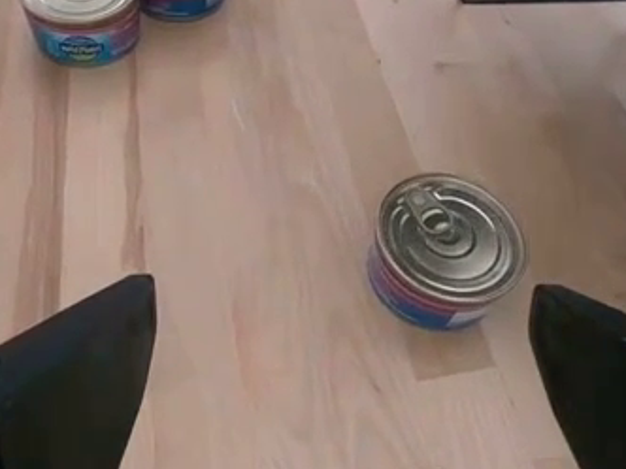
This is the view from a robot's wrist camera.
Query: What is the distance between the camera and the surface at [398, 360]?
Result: 34.3 centimetres
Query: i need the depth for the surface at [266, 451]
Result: 30.7 centimetres
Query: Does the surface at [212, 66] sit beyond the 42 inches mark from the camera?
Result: No
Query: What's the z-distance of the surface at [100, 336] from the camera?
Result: 8.0 centimetres
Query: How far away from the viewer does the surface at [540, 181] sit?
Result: 43.2 centimetres
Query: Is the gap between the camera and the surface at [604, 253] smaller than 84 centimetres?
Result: Yes
